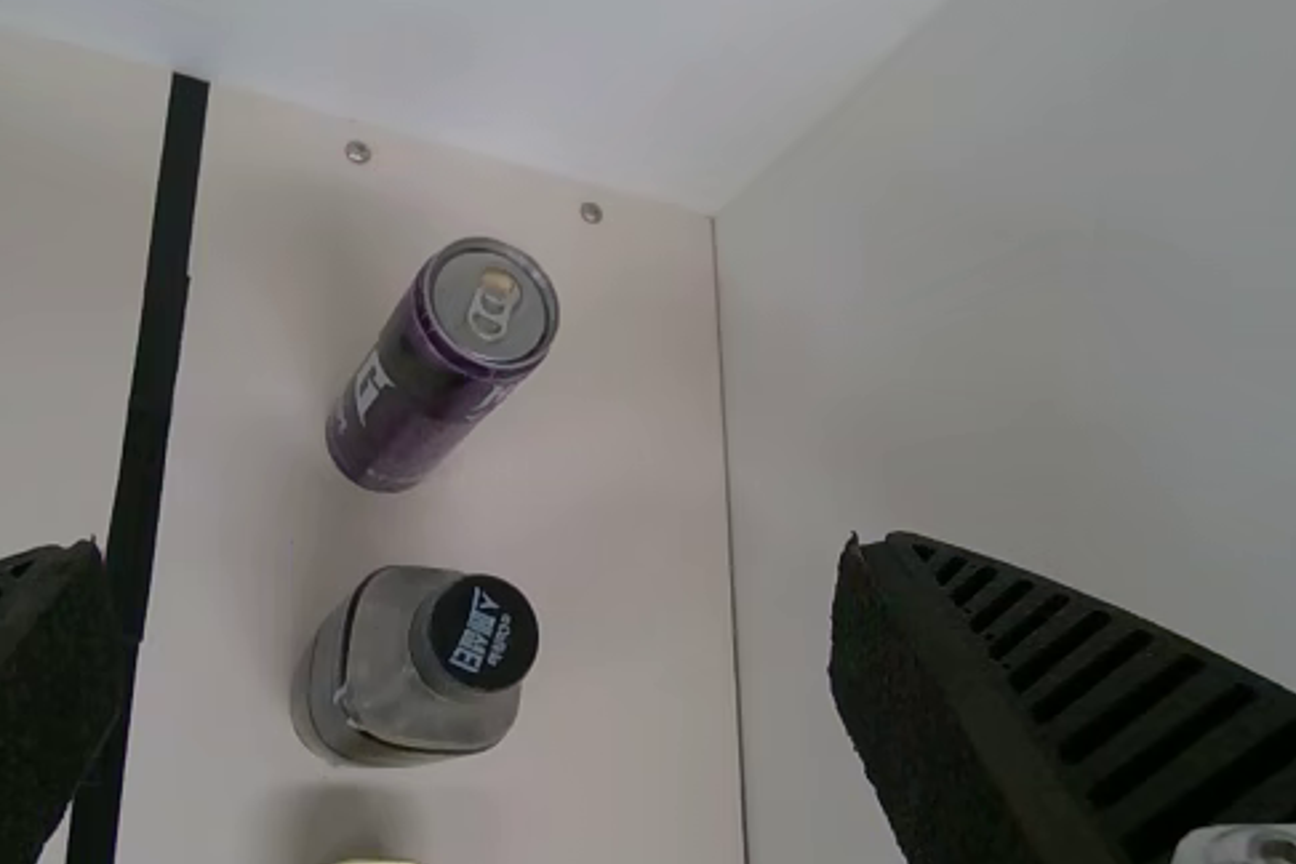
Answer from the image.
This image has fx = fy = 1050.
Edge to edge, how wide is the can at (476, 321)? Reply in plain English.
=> Maybe 0.053 m.
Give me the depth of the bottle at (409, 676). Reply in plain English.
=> The bottle at (409, 676) sits about 0.352 m away.
